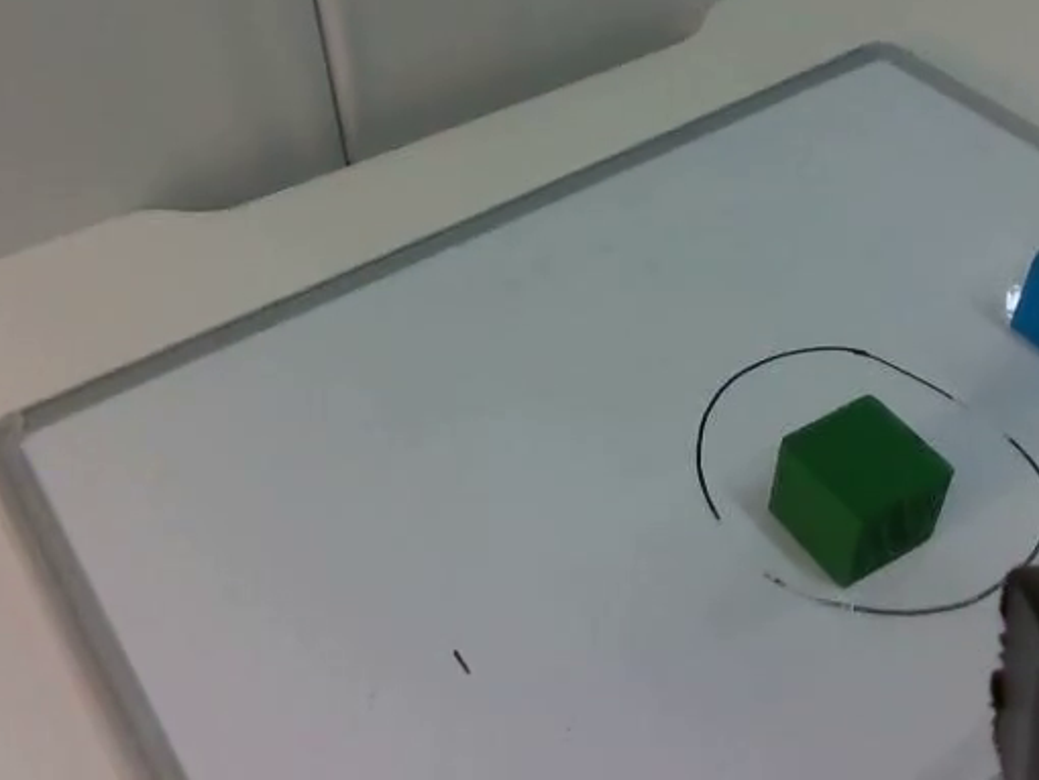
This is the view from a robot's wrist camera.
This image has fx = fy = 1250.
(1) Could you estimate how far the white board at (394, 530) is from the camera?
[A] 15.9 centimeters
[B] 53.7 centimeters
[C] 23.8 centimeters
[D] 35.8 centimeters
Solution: [B]
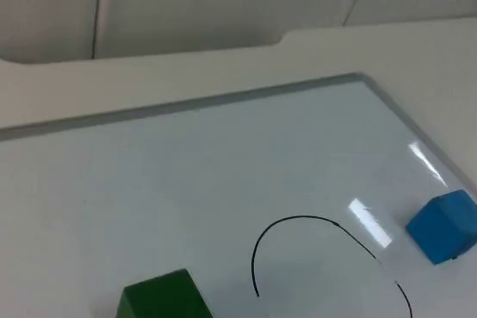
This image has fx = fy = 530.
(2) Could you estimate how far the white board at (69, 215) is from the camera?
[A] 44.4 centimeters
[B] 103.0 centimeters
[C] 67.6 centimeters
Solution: [A]
